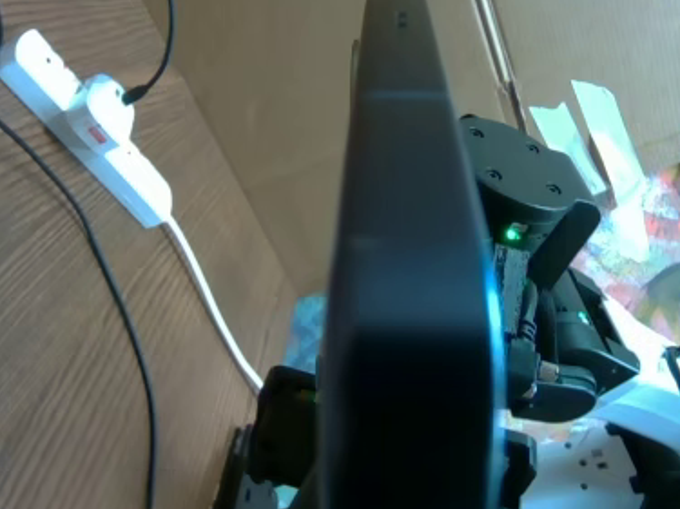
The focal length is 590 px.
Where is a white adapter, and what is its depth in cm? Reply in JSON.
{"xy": [82, 111], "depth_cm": 49.4}
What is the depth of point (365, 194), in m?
0.062
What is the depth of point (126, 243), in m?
0.562
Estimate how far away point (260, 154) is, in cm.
91.2
